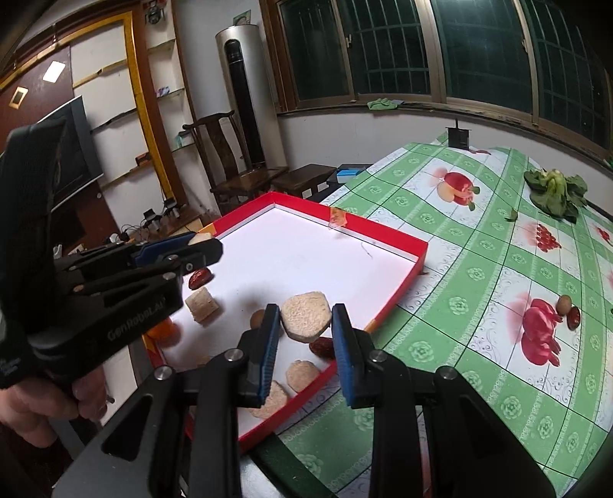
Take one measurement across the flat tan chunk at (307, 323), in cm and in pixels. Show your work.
True span ≈ 2.5 cm
Edges: (300, 294), (312, 342)
Apparent span = sqrt((312 - 300)^2 + (342 - 294)^2) = 49 px
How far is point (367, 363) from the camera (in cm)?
7.5
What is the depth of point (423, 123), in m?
1.084
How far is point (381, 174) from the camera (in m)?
0.378
